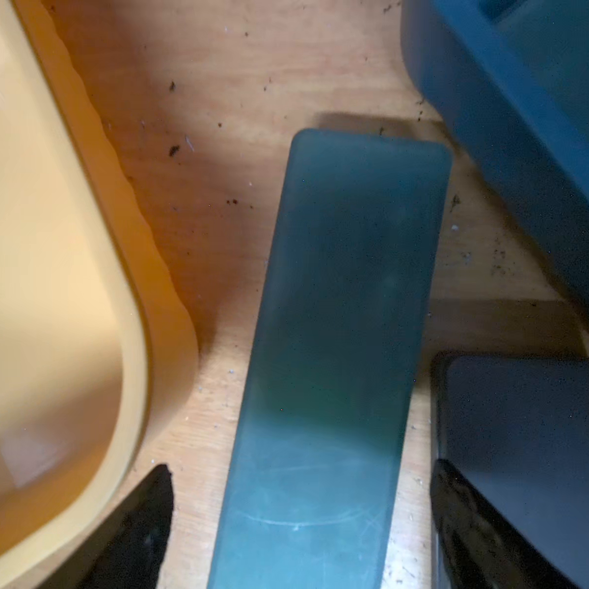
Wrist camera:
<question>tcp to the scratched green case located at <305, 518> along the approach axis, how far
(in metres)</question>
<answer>approx. 0.013 m</answer>
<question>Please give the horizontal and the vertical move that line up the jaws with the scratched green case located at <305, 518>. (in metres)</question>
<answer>left by 0.001 m / down by 0.037 m</answer>
